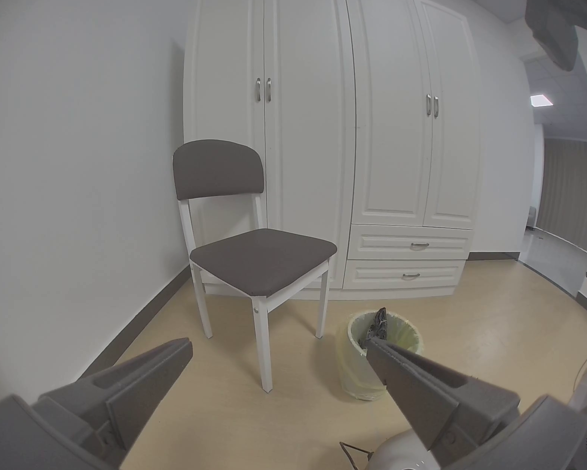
How much distance separates the camera from the spot at <115, 148>? Roughly is fine.
Answer: 59 cm
So how far away from us is the spot at <410, 335> in this picture? Roughly is fine.
Answer: 52 cm
What's the 3D distance the spot at <135, 326> to the spot at <410, 335>? Roughly is fine.
Answer: 113 cm
Depth to the spot at <273, 315>, please. Roughly is fine.
Answer: 93 cm
What distance separates the spot at <249, 332> from the camera? Roughly is fine.
Answer: 80 cm
Range to the spot at <431, 351>? Roughly is fine.
Answer: 66 cm
How far back from the lens is the spot at <133, 164>? Roughly is fine.
Answer: 71 cm
